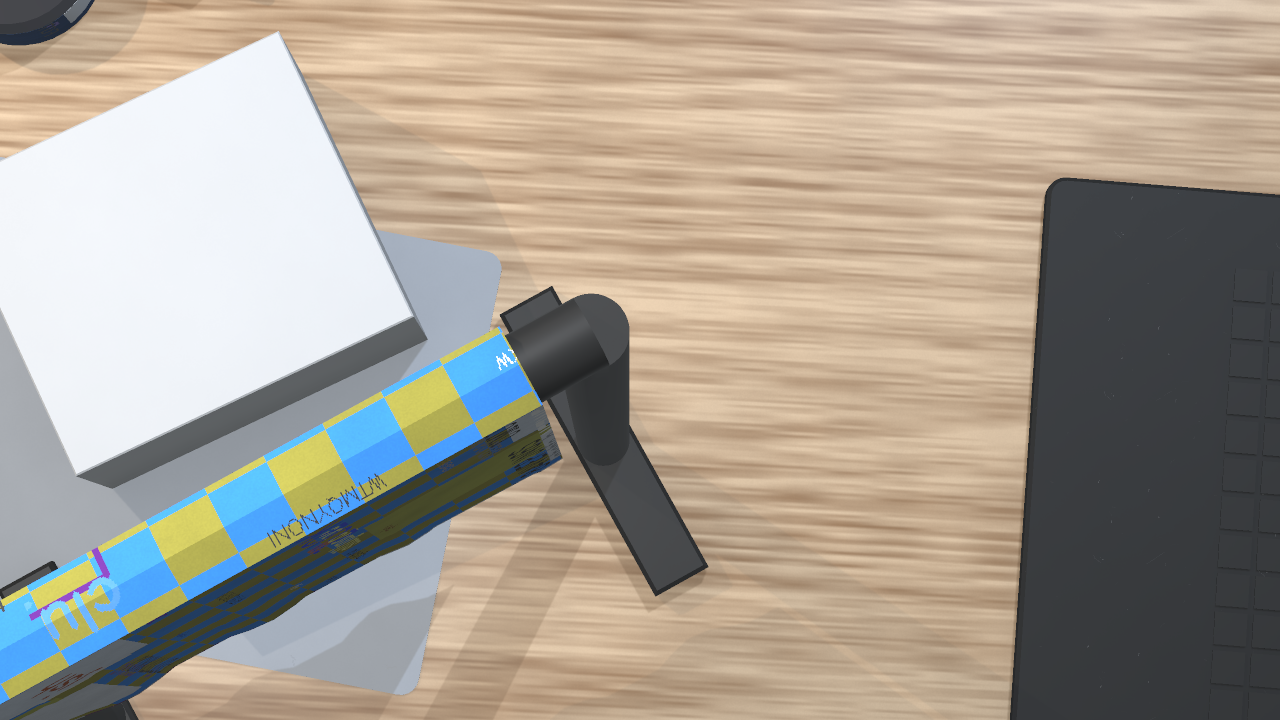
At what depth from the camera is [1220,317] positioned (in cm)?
141.9

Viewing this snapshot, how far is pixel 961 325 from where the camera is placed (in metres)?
1.43

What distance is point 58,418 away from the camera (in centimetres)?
132.6

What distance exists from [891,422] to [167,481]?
362mm

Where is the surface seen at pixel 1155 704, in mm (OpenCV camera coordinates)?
(253, 169, 1398)

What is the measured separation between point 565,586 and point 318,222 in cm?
22.5

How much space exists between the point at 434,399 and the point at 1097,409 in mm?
561

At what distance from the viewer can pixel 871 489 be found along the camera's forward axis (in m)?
1.42

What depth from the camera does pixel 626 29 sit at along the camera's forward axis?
1.45 meters

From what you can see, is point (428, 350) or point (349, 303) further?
point (428, 350)

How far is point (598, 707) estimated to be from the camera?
4.622 feet

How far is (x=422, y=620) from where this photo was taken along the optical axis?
141.2 centimetres

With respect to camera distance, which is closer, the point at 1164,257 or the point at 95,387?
the point at 95,387

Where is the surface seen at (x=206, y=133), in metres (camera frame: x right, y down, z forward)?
(-0.204, -0.107, 1.341)

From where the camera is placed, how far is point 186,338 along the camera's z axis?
4.366 ft

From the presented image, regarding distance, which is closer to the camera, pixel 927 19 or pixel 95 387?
pixel 95 387

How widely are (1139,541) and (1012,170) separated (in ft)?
0.65

